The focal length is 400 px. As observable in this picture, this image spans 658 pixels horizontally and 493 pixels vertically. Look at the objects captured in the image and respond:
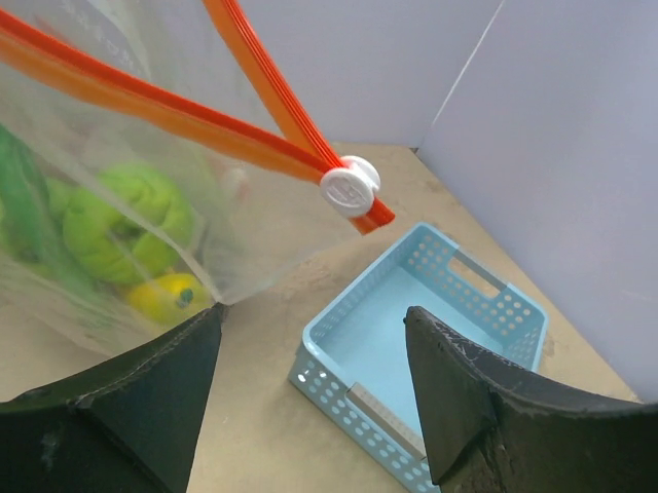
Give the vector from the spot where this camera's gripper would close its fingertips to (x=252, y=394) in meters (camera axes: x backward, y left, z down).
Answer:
(-0.238, 0.071, 0.116)

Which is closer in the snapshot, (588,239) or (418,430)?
(418,430)

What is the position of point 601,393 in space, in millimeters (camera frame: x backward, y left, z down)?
(-576, -390, 210)

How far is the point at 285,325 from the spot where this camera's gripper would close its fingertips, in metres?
0.318

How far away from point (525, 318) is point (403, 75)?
1.702 ft

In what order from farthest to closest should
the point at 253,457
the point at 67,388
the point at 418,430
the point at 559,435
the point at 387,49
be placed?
1. the point at 387,49
2. the point at 418,430
3. the point at 253,457
4. the point at 67,388
5. the point at 559,435

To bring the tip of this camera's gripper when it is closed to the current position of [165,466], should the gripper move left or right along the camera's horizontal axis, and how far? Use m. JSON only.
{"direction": "left", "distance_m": 0.033}

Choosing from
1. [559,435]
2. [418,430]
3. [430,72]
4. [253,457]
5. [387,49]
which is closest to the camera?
[559,435]

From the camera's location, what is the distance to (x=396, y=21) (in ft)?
2.256

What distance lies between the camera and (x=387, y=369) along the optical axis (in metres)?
0.463

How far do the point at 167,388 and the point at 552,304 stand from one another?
74.0 centimetres

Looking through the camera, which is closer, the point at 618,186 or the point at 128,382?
the point at 128,382

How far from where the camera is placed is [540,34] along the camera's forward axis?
709 millimetres

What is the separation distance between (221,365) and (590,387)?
0.525 m

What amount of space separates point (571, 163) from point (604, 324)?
277 millimetres

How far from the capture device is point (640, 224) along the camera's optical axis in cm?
61.1

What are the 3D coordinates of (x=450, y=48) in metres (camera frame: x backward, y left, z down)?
(-0.789, -0.232, -0.401)

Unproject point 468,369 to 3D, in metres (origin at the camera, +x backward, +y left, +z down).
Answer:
(-0.087, -0.029, 0.026)

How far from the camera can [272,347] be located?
16.95 inches

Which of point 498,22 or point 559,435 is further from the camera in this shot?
point 498,22

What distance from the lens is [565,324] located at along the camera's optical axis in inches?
26.26

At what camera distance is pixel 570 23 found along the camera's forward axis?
668mm

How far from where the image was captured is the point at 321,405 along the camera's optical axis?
15.38 inches

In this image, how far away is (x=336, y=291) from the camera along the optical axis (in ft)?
1.717

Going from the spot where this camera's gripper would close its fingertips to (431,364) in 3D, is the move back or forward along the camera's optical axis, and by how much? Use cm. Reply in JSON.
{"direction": "back", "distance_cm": 3.5}

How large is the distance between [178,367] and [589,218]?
2.428 ft

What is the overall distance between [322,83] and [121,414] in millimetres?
711
